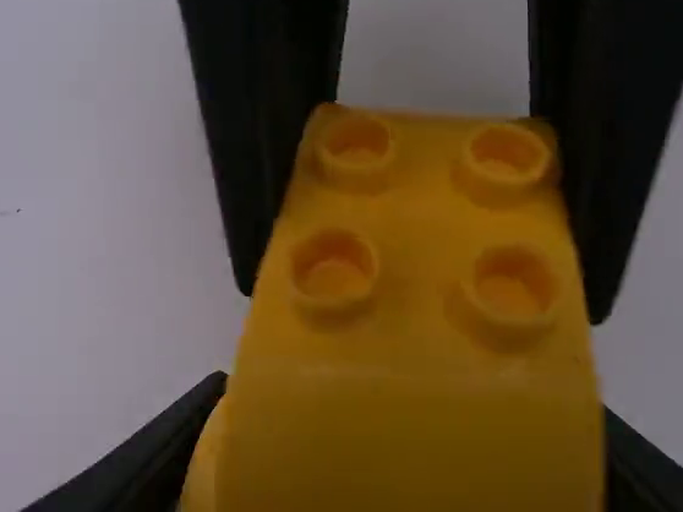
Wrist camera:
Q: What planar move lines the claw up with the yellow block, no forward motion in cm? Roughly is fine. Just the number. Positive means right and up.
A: [0, 4]
